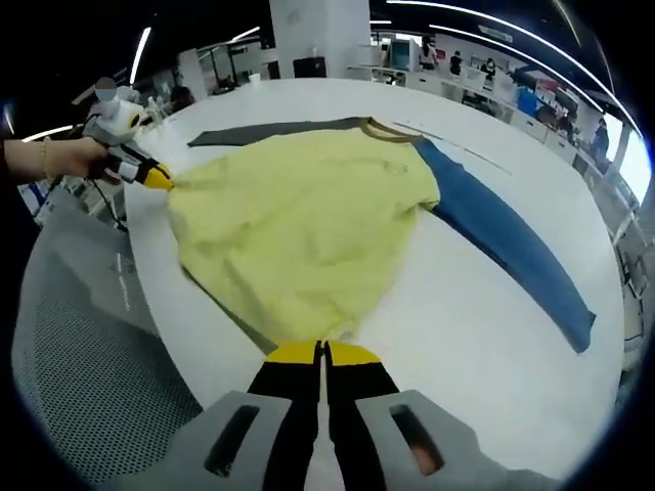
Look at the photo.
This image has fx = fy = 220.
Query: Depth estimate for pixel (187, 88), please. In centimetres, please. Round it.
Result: 334
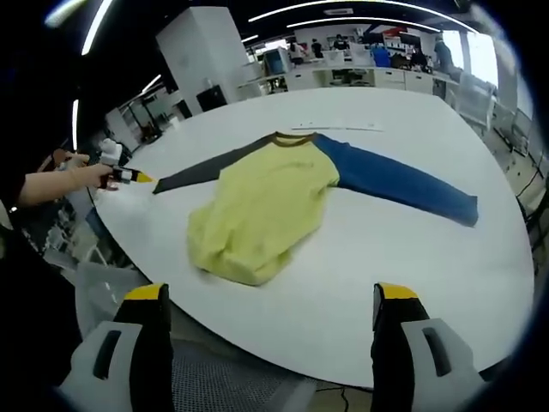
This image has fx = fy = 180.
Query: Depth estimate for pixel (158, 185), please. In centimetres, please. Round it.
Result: 58
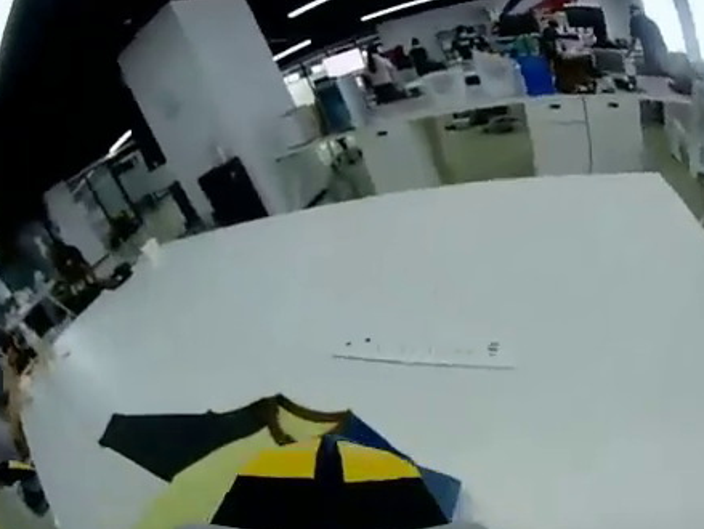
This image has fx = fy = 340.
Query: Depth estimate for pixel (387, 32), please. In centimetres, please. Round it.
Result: 552
